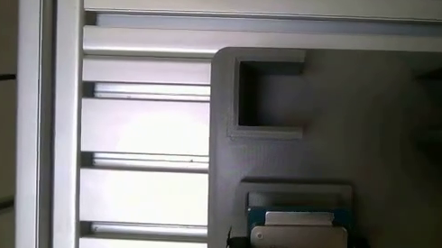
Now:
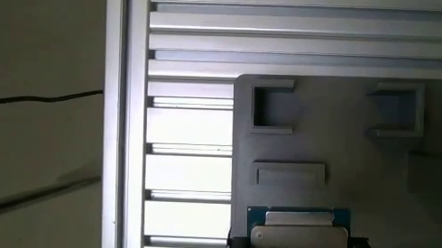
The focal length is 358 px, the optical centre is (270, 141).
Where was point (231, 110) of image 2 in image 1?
[207, 102]
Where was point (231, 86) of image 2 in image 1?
[207, 65]
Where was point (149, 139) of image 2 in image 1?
[86, 145]
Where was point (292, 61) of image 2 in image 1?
[301, 29]
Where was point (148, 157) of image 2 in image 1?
[84, 172]
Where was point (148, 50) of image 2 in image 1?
[83, 11]
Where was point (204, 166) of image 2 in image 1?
[168, 186]
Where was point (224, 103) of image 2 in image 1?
[197, 91]
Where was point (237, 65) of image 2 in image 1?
[218, 34]
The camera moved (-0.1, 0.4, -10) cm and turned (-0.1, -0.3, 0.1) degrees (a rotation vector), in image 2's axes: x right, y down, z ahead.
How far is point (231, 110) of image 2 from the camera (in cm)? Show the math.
Same point in image 1: (207, 102)
Lens distortion: small
With the camera's turn undone = (207, 102) rotated by (0.1, 0.3, -0.1) degrees = (209, 102)
Disparity in x = 209 − 231 = -22 px
Pixels from centre = 209 − 270 = -61 px
Depth = (focal length × move right − pixels from centre × move ahead) ÷ disparity = (358 × (-0.1) − (-61) × (-10)) ÷ (-22) = (-35.8 − 610) ÷ (-22) = -645.8 ÷ (-22) = 29.4 cm
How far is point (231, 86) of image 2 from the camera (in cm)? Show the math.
Same point in image 1: (207, 65)
Lens distortion: small
With the camera's turn undone = (207, 65) rotated by (0.1, 0.3, -0.1) degrees = (209, 65)
Disparity in x = 209 − 231 = -22 px
Pixels from centre = 209 − 270 = -61 px
Depth = (focal length × move right − pixels from centre × move ahead) ÷ disparity = (358 × (-0.1) − (-61) × (-10)) ÷ (-22) = (-35.8 − 610) ÷ (-22) = -645.8 ÷ (-22) = 29.4 cm
